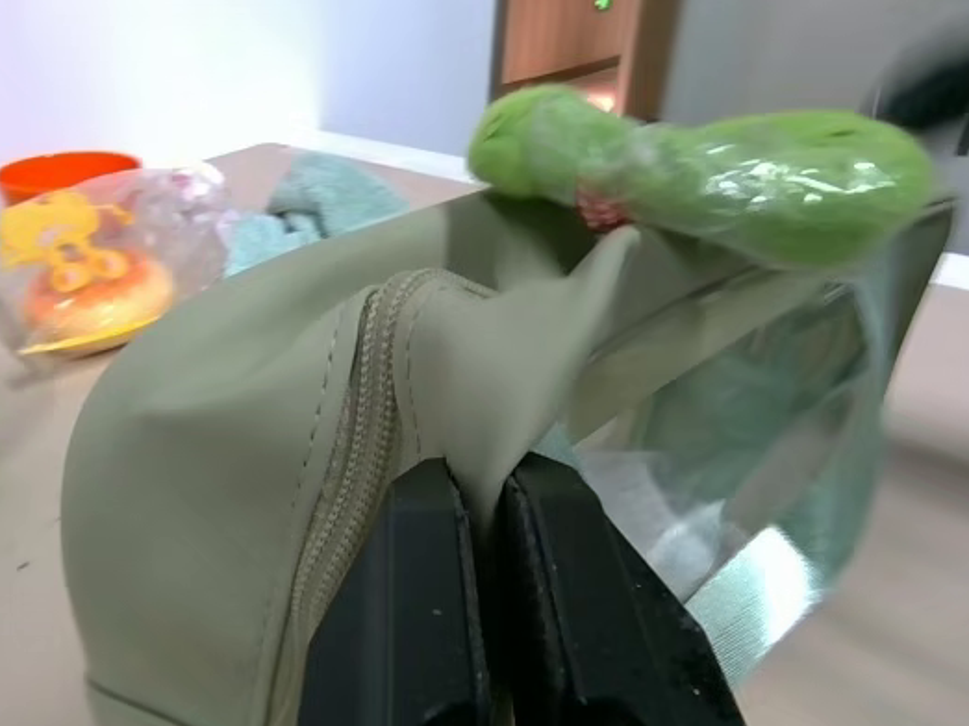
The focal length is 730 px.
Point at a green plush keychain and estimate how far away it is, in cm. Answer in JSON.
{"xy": [799, 189], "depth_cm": 11.2}
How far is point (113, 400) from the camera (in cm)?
12.4
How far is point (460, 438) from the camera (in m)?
0.09
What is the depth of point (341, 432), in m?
0.11
